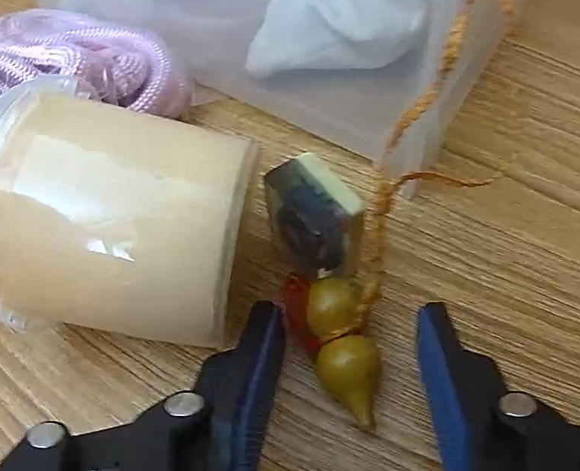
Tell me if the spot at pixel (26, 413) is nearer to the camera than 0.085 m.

Nope.

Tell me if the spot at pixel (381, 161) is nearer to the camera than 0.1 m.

Nope.

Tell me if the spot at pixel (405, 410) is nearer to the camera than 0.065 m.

Nope.

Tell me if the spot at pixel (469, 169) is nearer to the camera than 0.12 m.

Nope.

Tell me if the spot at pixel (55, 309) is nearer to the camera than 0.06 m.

Nope.

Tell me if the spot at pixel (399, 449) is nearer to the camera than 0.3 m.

Yep.

